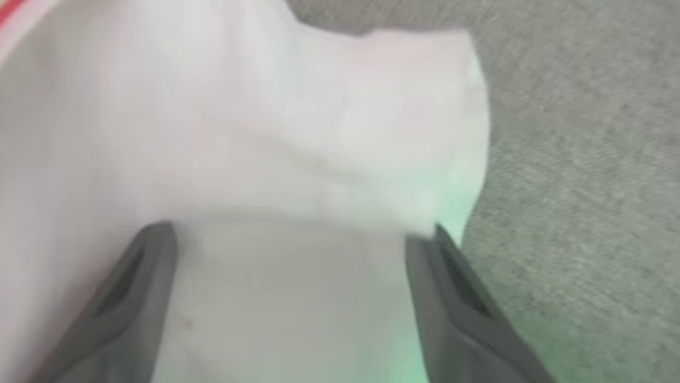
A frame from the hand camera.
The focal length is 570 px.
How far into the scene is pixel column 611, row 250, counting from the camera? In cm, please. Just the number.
13.2
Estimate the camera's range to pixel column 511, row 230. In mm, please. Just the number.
130
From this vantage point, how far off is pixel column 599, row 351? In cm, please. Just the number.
12.7
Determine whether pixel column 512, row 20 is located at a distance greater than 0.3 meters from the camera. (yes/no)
no
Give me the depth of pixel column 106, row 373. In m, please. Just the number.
0.074
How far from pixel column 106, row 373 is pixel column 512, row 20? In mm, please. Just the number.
119
